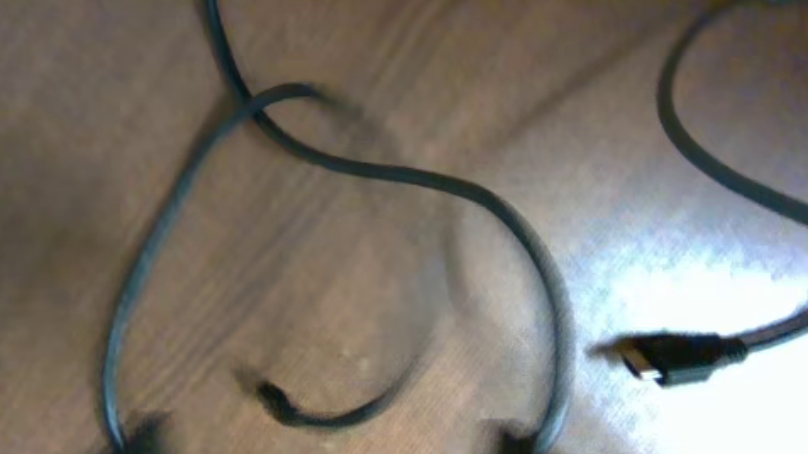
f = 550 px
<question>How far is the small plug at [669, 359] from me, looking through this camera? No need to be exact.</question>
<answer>~23 centimeters</answer>
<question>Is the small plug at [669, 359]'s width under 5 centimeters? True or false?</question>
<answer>true</answer>
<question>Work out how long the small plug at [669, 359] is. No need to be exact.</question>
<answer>~5 centimeters</answer>
